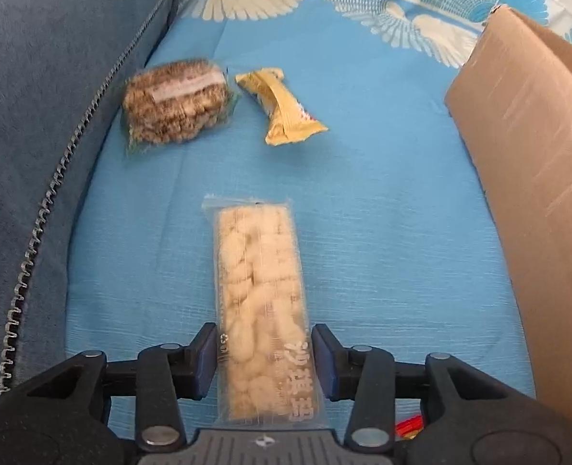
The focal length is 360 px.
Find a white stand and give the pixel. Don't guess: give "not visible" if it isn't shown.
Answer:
not visible
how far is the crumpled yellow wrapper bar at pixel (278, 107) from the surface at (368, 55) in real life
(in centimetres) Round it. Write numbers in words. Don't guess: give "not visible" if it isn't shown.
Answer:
Twenty centimetres
